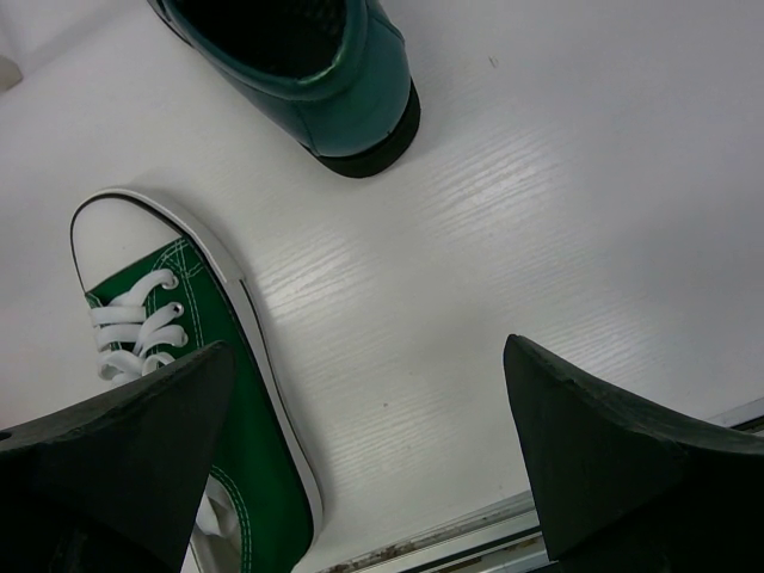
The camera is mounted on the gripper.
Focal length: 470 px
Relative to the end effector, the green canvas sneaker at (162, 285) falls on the left.
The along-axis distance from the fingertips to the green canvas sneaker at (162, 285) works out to 0.095 m.
